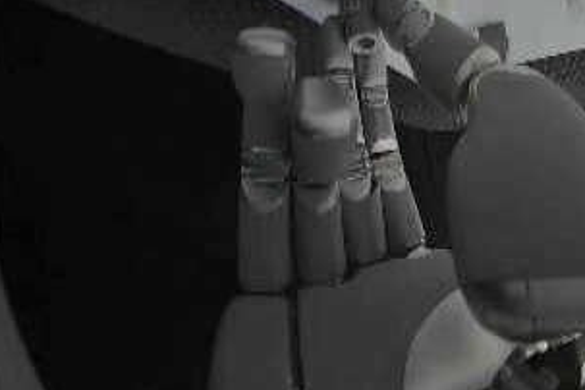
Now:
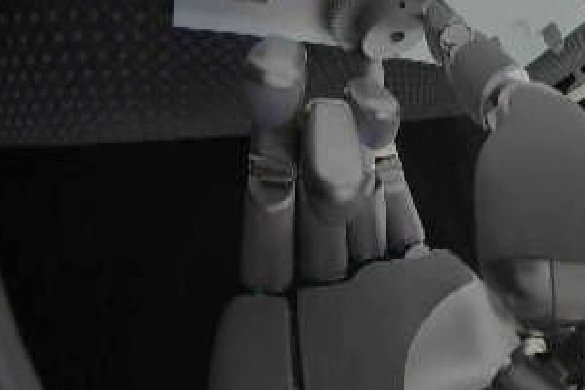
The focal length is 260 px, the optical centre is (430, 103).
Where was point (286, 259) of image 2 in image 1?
on the gripper
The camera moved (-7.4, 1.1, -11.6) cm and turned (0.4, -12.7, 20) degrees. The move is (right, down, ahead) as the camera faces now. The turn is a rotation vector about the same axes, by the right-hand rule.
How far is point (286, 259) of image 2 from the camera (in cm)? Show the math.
In image 1: it moves with the camera, so can't triangulate
Depth by eye ~ 7.1 cm
